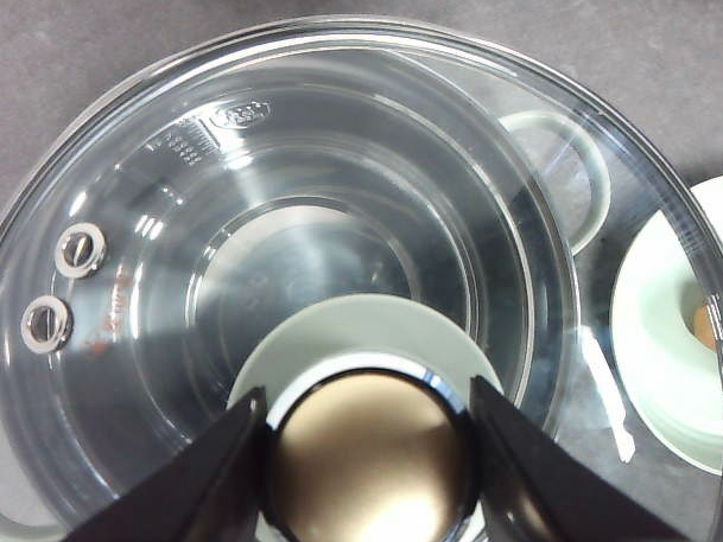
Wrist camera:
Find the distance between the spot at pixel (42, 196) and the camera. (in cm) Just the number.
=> 17.1
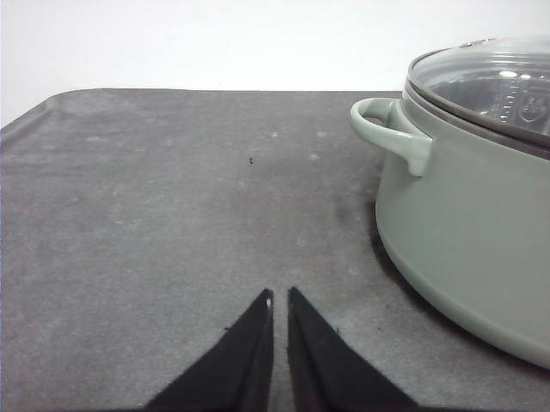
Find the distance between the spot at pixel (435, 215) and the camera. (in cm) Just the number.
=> 22.6
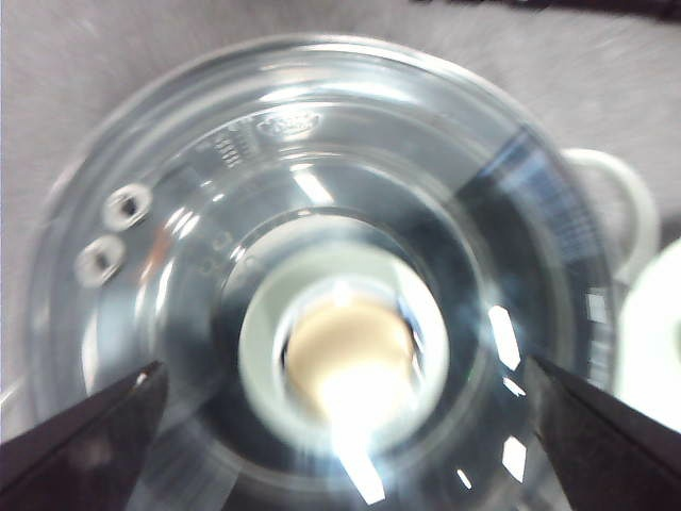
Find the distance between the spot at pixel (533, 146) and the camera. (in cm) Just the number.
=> 20.6
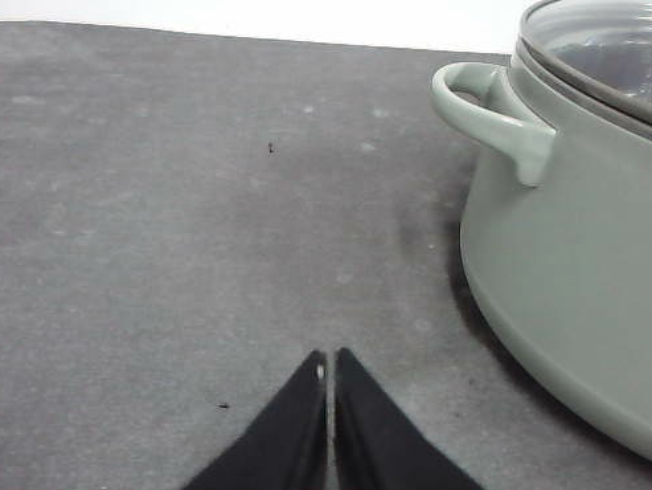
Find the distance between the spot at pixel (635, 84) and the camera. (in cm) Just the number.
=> 32.9
